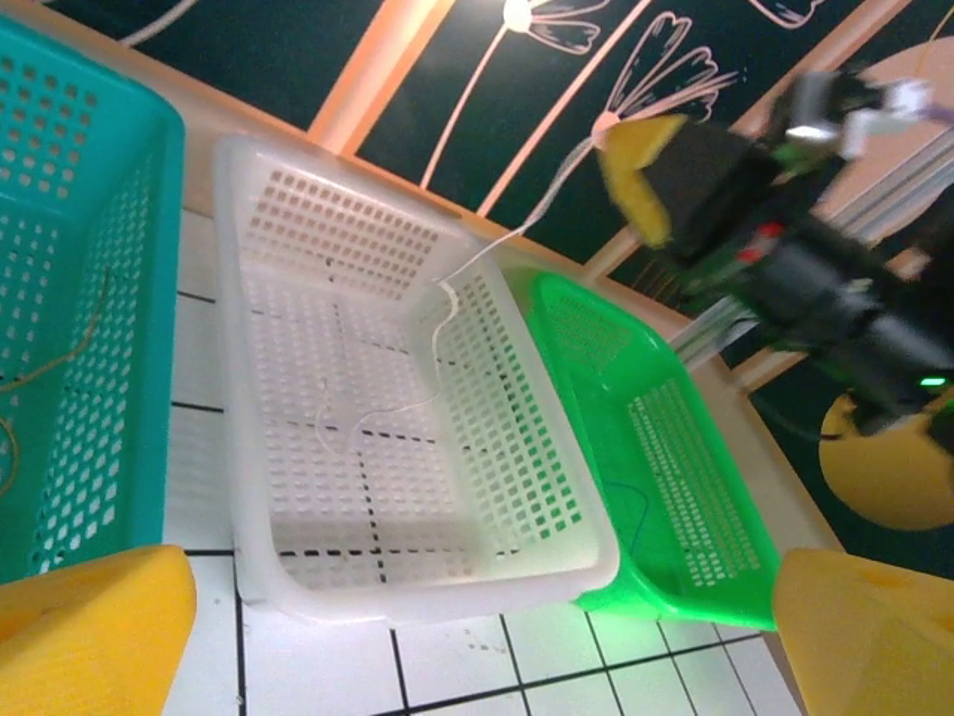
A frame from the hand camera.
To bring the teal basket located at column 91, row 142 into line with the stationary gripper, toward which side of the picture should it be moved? right
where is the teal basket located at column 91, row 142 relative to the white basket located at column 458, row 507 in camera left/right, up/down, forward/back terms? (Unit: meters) left: 0.24 m, up: 0.26 m, back: 0.09 m
